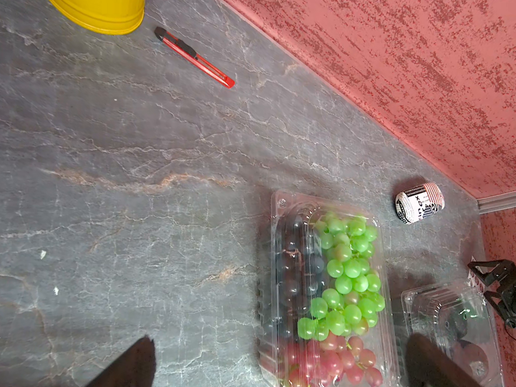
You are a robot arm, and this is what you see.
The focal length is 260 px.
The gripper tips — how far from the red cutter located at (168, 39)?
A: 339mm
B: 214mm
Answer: A: 339mm
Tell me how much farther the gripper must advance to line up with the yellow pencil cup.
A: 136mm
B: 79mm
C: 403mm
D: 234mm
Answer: D: 234mm
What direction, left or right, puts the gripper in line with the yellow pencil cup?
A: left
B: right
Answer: A: left
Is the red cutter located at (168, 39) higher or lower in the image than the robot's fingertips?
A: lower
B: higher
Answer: B: higher
